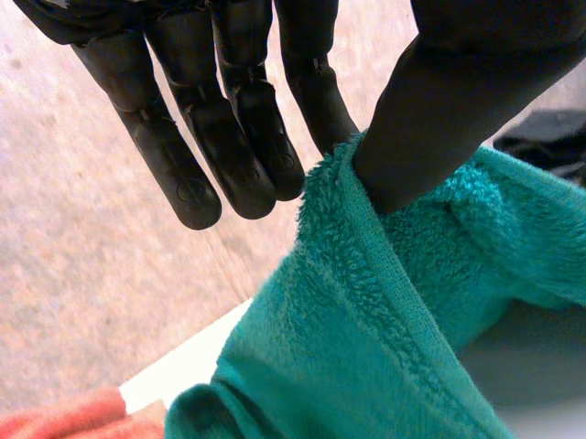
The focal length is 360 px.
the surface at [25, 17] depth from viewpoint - 51 cm
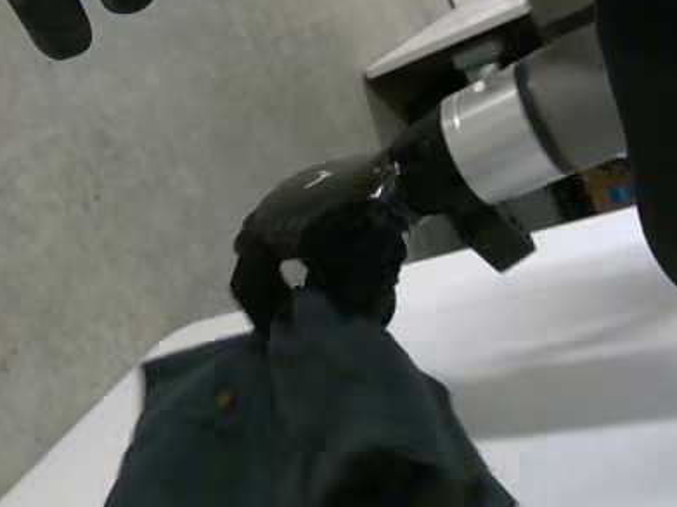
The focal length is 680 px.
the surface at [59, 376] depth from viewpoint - 78 cm
